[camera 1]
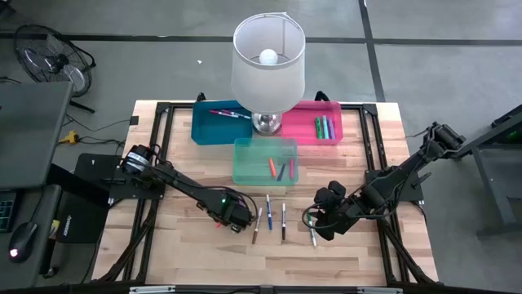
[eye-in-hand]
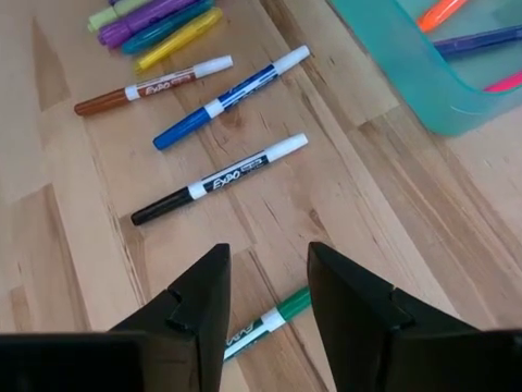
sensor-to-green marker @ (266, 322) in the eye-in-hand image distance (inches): 8.5
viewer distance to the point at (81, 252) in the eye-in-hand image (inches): 10.0
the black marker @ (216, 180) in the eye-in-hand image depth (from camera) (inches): 9.6
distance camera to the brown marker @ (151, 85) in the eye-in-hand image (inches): 10.8
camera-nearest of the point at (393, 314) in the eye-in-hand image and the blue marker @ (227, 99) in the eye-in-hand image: point at (393, 314) in the eye-in-hand image
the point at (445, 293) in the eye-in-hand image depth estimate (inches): 8.5
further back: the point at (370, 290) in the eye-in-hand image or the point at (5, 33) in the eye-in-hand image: point at (5, 33) in the eye-in-hand image
